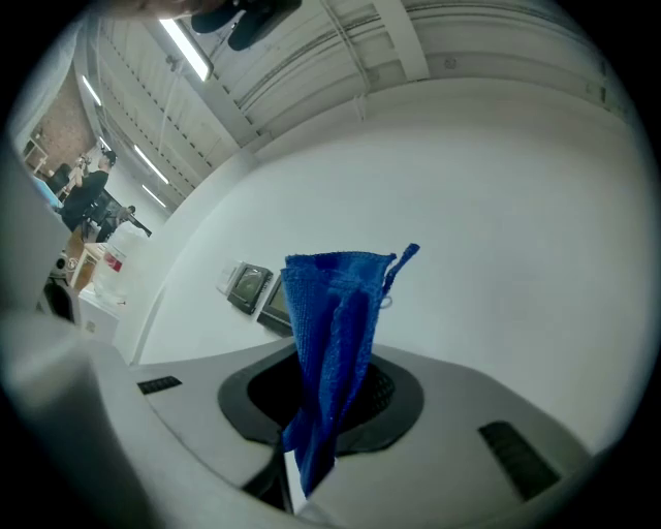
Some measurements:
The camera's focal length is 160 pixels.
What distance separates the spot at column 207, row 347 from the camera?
Approx. 29.8cm
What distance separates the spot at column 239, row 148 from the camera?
Approx. 153.3cm
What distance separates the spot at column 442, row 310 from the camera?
Approx. 13.5cm
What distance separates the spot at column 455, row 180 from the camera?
Approx. 21.9cm
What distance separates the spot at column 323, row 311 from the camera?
Approx. 7.2cm
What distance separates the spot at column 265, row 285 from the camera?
Approx. 30.0cm
